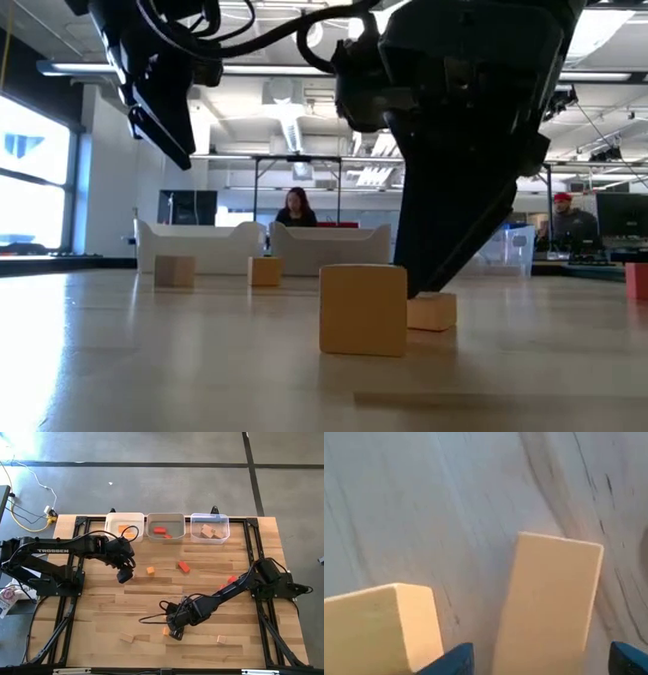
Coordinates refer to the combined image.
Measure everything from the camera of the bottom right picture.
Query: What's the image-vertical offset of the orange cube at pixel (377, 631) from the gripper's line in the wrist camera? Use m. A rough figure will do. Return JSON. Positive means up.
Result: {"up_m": 0.01}
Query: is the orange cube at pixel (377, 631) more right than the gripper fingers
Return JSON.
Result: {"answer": false}
